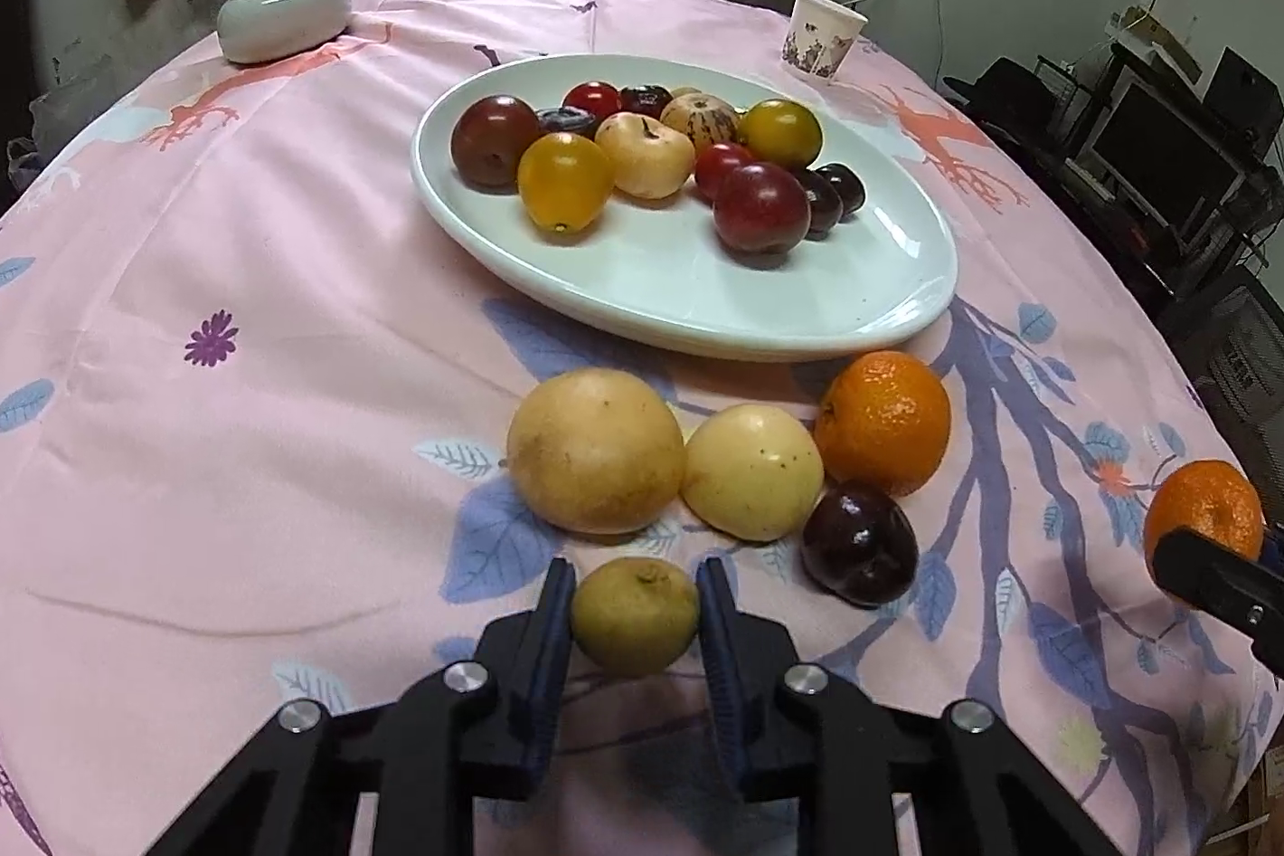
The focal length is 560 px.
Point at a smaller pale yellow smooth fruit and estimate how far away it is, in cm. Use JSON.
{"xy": [752, 473], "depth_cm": 13.6}
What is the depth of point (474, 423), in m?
0.160
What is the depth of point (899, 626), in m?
0.145
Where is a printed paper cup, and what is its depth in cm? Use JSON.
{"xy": [824, 37], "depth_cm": 38.8}
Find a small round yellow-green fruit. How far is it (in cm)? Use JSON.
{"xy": [635, 615], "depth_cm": 10.3}
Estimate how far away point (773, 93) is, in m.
0.300
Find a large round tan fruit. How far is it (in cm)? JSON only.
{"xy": [596, 451], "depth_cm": 13.0}
